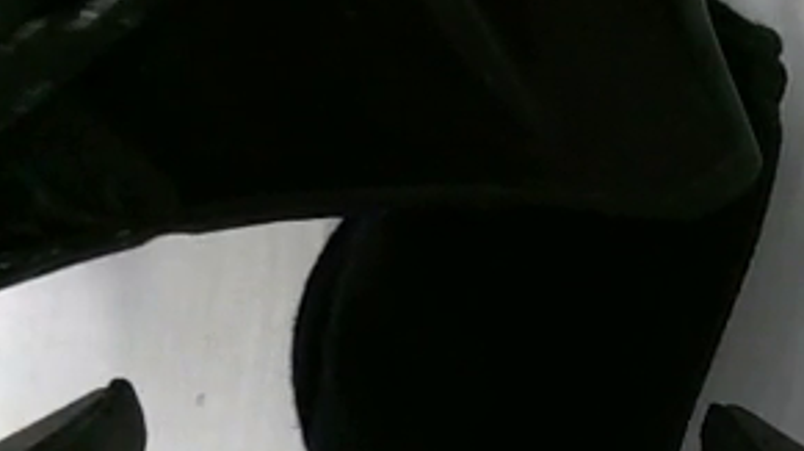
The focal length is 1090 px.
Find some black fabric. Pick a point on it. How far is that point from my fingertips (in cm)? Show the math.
Where the fingertips would meet: pixel (419, 424), depth ≈ 14.9 cm
Black fabric: pixel (501, 363), depth ≈ 16.5 cm
Forward = object depth - fingertip depth = 16.5 - 14.9 = 1.6 cm
Right of the fingertips ≈ 1.2 cm
Down from the fingertips ≈ -0.7 cm
Total distance = √(forward² + right² + down²) = √(1.6² + 1.2² + (-0.7)²) = 2.1 cm
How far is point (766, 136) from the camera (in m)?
0.16
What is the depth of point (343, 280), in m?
0.18
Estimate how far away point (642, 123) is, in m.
0.13
